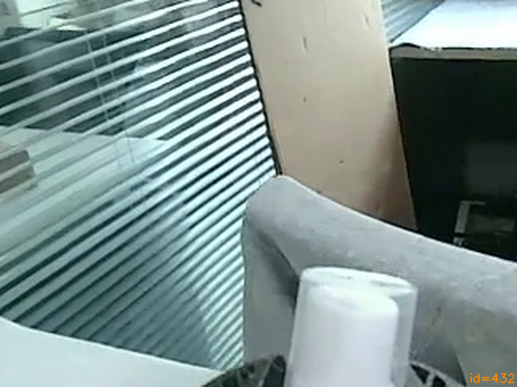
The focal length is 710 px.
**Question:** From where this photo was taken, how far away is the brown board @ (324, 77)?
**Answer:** The camera depth at the brown board @ (324, 77) is 128.8 cm.

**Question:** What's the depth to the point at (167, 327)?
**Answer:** The point at (167, 327) lies at roughly 120.6 cm from the camera.

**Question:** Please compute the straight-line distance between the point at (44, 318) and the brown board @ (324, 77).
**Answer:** Measured in 3D, the distance from the point at (44, 318) to the brown board @ (324, 77) is 61.8 cm.

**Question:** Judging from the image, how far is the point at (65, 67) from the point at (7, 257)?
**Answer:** Measured in 3D, the distance from the point at (65, 67) to the point at (7, 257) is 26.2 cm.

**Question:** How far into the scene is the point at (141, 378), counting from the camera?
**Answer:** In this image, the depth of the point at (141, 378) is roughly 69.3 cm.

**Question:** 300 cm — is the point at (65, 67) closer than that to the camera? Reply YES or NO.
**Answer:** YES

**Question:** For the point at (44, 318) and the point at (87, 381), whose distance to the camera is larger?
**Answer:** Of the pair the point at (44, 318) and the point at (87, 381), the one farther out is the point at (44, 318).

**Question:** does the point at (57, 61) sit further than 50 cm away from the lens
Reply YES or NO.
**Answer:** YES

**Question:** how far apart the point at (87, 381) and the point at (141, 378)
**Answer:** The straight-line distance between the point at (87, 381) and the point at (141, 378) is 5.2 cm.

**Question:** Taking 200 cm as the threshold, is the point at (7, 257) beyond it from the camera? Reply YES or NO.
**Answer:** NO

